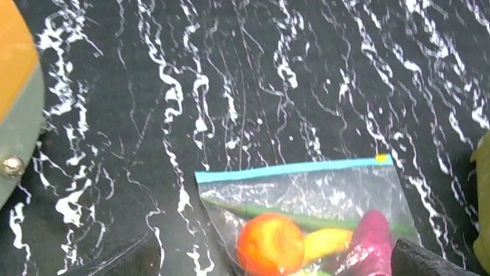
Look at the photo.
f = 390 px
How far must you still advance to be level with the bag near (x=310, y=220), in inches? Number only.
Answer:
8
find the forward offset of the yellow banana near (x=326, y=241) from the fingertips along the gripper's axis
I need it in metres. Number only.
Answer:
0.16
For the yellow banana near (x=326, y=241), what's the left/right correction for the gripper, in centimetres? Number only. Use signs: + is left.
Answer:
-5
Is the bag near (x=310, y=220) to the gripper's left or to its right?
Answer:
right
